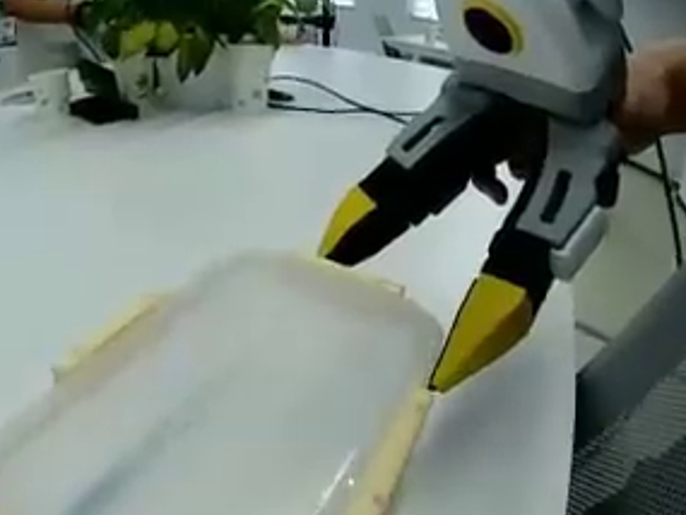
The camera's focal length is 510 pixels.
Is the potted green plant near 181,8 or the point at 369,232 the nearer one?
The point at 369,232
Work out which of the point at 155,482 and the point at 1,87 is closer to the camera.
The point at 155,482
How big is the depth gap between the point at 66,244 and the point at 547,508? Report lengths in centimeters.
14.1 cm
Depth estimate for the point at 54,111, please. Report lengths in centimeters.
70.1 cm
Straight-line distance, the point at 1,95 to the potted green plant near 181,8? Report lengths in centimeters.
60.7 cm
i need the depth for the point at 1,95
Report lengths in centimeters.
94.2 cm
What's the as-the-crow-flies distance from the point at 155,482 to the point at 54,111? Report lengths in centimeters.
76.1 cm
